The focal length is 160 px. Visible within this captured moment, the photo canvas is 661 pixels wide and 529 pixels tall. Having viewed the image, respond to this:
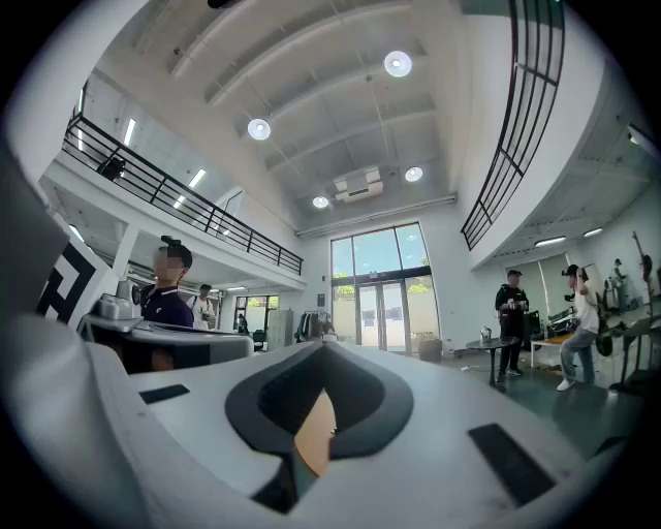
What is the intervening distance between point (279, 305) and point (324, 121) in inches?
249.80

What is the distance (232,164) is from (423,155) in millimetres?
5584

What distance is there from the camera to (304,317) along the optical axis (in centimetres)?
488.0

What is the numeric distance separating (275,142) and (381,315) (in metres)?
6.071

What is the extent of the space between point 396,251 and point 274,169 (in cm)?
474.3

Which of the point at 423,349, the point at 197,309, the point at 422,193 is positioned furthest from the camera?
the point at 422,193

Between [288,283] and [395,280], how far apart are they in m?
3.400

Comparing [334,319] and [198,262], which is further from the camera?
[334,319]

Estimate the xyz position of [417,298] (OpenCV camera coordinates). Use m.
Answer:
(2.718, 1.103, 4.164)

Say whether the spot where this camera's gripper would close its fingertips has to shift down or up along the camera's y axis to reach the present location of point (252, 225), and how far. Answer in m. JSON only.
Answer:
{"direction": "up", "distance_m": 1.086}

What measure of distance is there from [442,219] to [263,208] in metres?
5.812

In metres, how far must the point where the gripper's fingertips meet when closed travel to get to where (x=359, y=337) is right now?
5.139

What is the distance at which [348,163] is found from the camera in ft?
14.095

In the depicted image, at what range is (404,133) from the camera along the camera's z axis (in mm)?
3247

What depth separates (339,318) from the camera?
16.538ft

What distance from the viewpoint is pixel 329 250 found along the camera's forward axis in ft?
18.958

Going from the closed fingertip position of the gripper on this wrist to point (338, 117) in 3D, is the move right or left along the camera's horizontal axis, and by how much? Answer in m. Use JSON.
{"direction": "right", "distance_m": 0.314}

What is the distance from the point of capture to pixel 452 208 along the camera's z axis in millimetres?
4115

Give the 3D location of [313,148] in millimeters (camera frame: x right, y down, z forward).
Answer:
(-357, -3149, 3776)

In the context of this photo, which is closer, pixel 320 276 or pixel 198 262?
pixel 198 262

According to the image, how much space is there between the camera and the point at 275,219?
5.208m

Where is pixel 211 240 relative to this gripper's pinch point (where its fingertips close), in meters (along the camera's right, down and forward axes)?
(-2.337, -0.477, 2.628)

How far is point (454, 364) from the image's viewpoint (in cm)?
244.0

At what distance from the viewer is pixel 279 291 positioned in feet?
20.240

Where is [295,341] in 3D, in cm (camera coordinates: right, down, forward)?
(-107.2, 284.2, 507.3)

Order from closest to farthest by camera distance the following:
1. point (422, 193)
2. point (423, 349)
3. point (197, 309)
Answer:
point (197, 309)
point (423, 349)
point (422, 193)

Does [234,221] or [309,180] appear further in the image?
[309,180]
